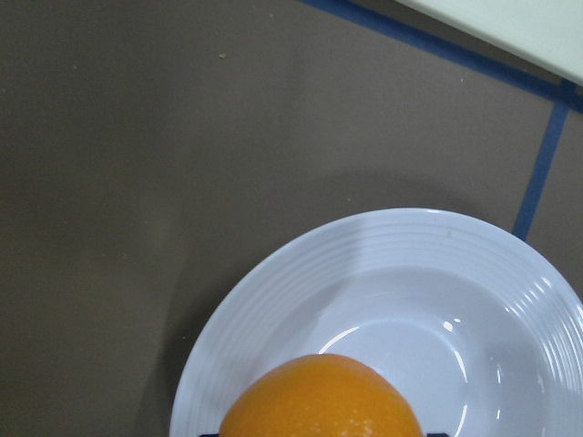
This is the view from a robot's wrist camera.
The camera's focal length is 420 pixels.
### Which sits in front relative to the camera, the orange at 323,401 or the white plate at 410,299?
The orange

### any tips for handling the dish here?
grip it gently by the rim, don't knock it

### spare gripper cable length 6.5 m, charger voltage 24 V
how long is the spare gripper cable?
The spare gripper cable is 6.5 m long.

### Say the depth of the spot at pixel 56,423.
Approx. 21.8 centimeters

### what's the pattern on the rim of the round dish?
fine concentric ridges

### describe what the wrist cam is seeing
A smooth orange object, probably a fruit, is over a round white dish on a dark grey-brown surface with blue lines, with part of another white item at the top right.

